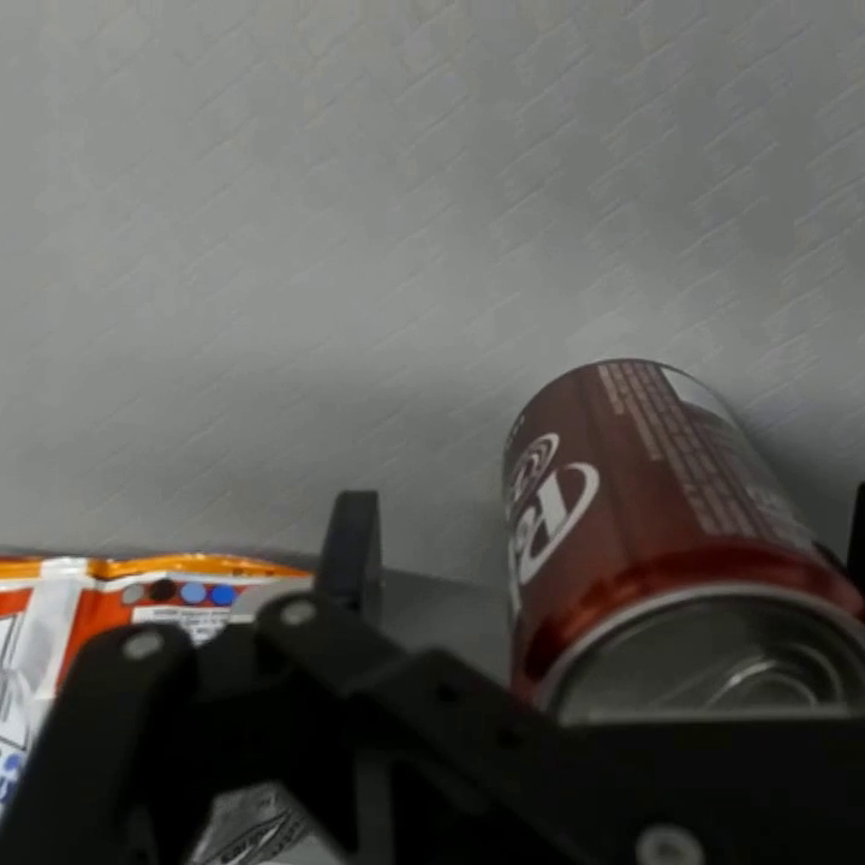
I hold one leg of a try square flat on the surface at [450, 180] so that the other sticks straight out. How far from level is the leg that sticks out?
~90 deg
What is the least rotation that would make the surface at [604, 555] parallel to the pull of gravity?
~2 deg
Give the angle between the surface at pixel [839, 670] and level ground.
~2 deg
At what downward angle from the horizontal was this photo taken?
~69 deg
